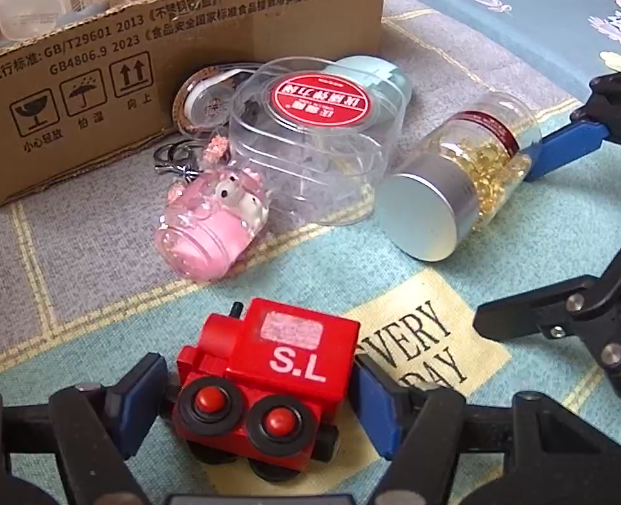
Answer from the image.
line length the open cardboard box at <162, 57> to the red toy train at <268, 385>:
15.8 centimetres
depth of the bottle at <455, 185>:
17.6 centimetres
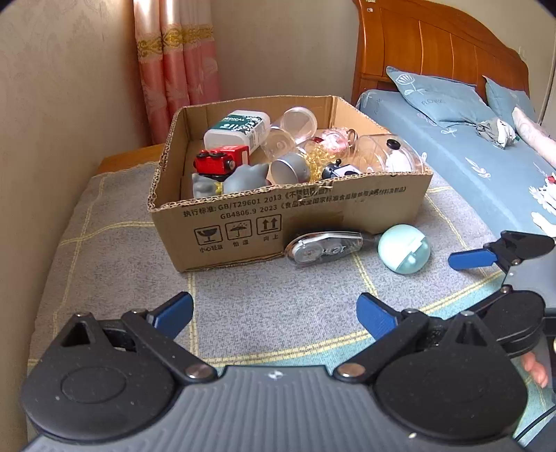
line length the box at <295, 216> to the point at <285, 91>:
126.2 centimetres
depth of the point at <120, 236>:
24.7 centimetres
